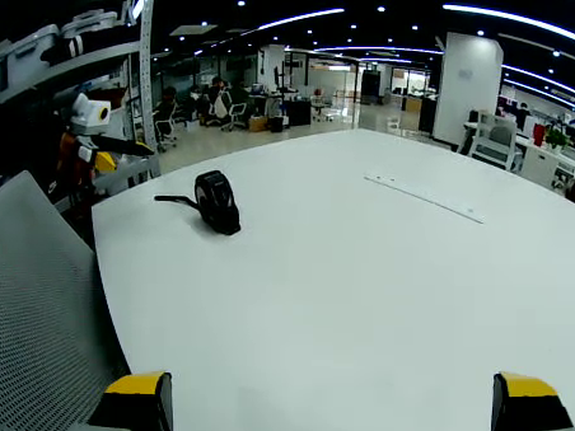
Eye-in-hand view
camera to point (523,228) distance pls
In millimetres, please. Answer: 428 millimetres.
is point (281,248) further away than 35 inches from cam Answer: No.
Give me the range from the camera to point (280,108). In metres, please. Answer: 4.947 metres.
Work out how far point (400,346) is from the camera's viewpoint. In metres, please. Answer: 0.229 metres.
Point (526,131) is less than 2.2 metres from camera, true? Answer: No.
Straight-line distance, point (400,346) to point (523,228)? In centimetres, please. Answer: 46.6 centimetres.
